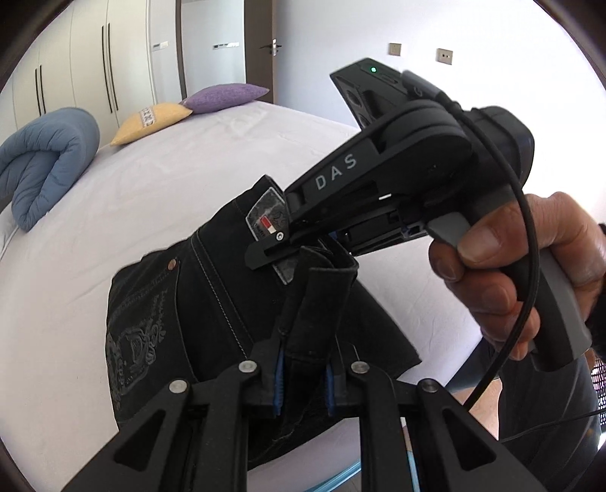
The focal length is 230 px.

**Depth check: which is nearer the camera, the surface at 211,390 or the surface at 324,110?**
It looks like the surface at 211,390 is nearer.

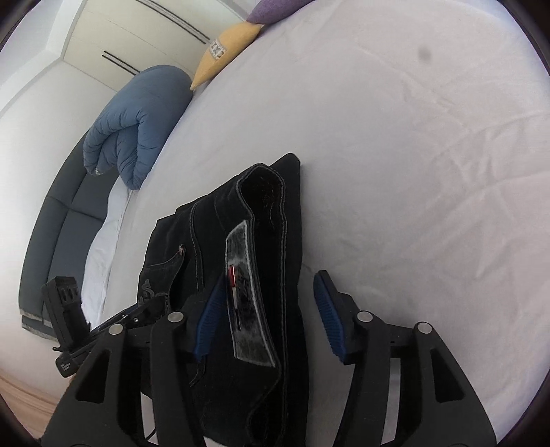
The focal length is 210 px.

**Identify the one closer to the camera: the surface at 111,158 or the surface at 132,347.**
The surface at 132,347 is closest.

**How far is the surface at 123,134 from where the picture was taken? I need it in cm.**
The surface at 123,134 sits about 70.0 centimetres away.

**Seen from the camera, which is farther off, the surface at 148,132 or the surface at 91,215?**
It would be the surface at 91,215.

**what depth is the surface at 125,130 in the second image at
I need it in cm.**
69.2 centimetres from the camera.

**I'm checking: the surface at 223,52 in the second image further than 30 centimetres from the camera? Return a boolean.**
true

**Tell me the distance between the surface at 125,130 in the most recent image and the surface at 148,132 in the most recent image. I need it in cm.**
About 13.7 centimetres apart.

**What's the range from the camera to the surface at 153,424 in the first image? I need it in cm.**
Roughly 4.8 centimetres from the viewpoint.

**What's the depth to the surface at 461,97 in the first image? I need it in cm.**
Close to 78.1 centimetres.

